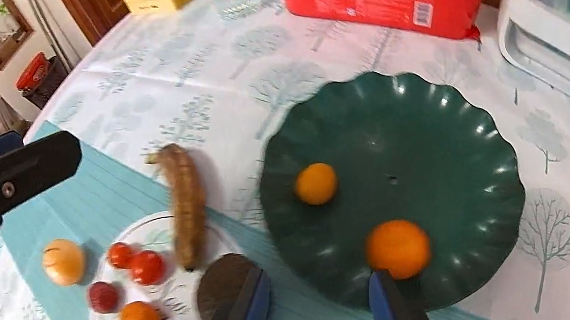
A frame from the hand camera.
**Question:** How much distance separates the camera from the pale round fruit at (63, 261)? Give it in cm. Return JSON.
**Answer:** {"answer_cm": 23.7}

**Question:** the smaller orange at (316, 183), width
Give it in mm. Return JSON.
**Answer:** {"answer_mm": 37}

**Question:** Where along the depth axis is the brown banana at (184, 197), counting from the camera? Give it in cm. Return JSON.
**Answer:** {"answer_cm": 26.3}

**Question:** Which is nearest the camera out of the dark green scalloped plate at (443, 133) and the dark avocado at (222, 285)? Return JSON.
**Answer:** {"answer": "dark avocado"}

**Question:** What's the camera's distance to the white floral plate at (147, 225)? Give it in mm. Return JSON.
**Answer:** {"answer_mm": 293}

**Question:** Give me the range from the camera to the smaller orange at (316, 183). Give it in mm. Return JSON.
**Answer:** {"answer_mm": 257}

